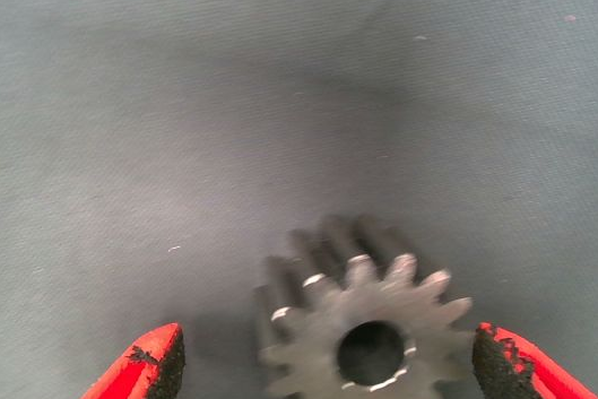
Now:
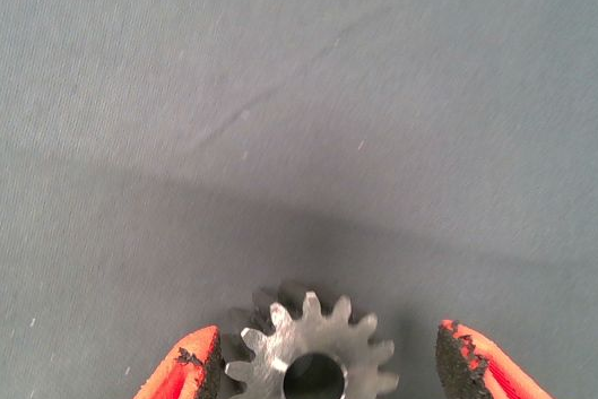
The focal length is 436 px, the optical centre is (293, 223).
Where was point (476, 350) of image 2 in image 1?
on the gripper
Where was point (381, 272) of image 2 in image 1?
[578, 215]
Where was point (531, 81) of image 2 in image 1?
out of view
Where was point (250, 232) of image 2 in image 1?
[423, 165]
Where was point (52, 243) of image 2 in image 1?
[177, 184]
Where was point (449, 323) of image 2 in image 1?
on the gripper
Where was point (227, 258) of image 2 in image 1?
[392, 199]
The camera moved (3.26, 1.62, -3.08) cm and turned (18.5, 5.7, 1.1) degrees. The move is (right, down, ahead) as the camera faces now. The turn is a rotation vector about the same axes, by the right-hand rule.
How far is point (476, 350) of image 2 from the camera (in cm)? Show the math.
Same point in image 1: it moves with the camera, so can't triangulate
Estimated depth: about 8.2 cm
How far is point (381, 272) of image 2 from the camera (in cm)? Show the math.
Same point in image 1: (578, 215)
Lens distortion: small
With the camera's turn undone = (578, 215) rotated by (-18.5, -5.7, -1.1) degrees = (531, 351)
Shift in x = 531 - 381 = 150 px
Pixels from centre = 531 - 293 = 238 px
Depth = (focal length * move right - pixels from centre * move ahead) / shift = (436 * 3.26 - 238 * (-3.08)) / 150 = (1421.36 - (-733.04)) / 150 = 2154.4 / 150 = 14.4 cm
